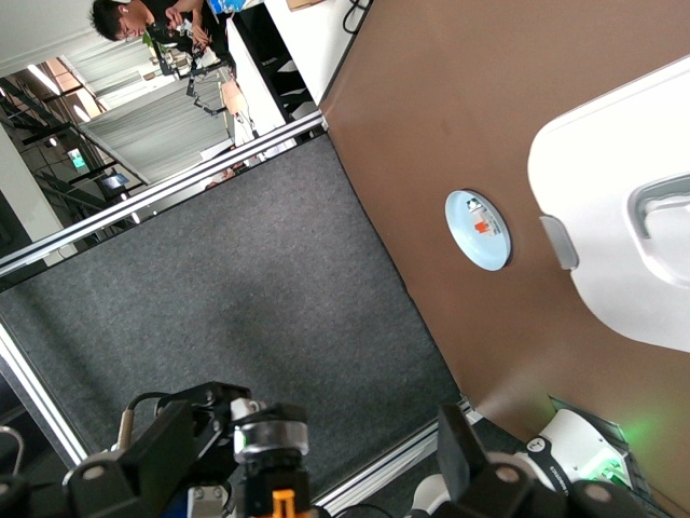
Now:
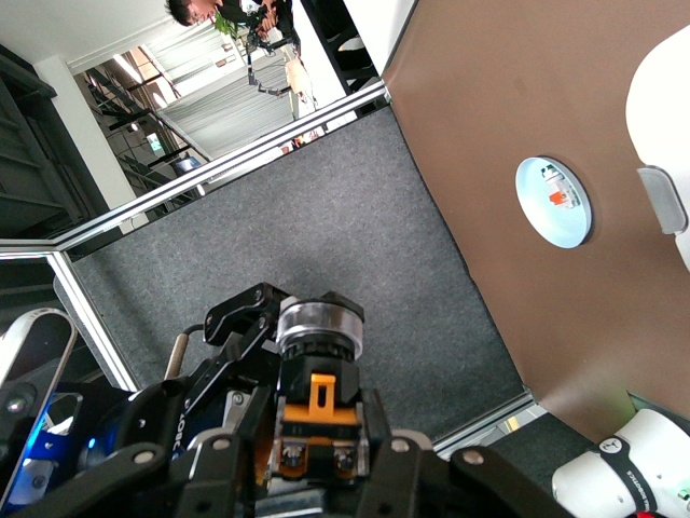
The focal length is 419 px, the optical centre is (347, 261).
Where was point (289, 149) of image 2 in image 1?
[229, 175]
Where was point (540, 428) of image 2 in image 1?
[478, 433]
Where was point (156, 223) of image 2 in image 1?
[89, 252]
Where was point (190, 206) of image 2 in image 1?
[126, 234]
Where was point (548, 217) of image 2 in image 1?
[474, 243]
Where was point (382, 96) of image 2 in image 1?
[319, 125]
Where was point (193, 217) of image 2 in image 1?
[130, 245]
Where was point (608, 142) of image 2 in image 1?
[520, 183]
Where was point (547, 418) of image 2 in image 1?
[483, 422]
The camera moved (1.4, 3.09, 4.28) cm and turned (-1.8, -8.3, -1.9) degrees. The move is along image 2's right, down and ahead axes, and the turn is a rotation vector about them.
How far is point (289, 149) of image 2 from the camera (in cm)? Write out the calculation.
In image 1: (229, 175)
Lens distortion: small
Without the rotation = (229, 175) rotated by (1.8, 8.3, 1.9) degrees = (295, 161)
Disparity in y = 161 - 149 = 12 px
Pixels from centre = 161 - 261 = -100 px
Depth = (focal length × move down - pixels from centre × move ahead) / disparity = (419 × 3.09 - (-100) × 4.28) / 12 = (1294.71 - (-428)) / 12 = 1722.71 / 12 = 143.6 cm
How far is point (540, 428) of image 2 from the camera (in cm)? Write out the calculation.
In image 1: (478, 433)
Lens distortion: small
Without the rotation = (478, 433) rotated by (1.8, 8.3, 1.9) degrees = (540, 433)
Disparity in y = 433 - 428 = 5 px, too small to triangulate
Depth by eye ≈ 139.7 cm
